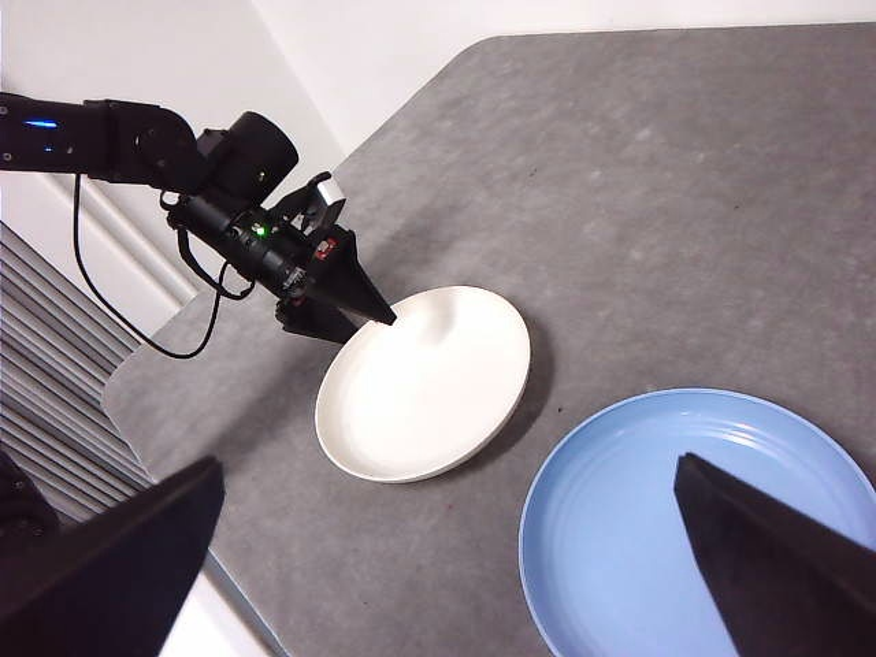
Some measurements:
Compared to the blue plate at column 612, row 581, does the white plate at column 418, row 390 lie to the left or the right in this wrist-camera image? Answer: left
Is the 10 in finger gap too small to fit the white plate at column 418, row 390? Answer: no
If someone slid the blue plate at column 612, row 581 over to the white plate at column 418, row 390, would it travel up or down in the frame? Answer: up
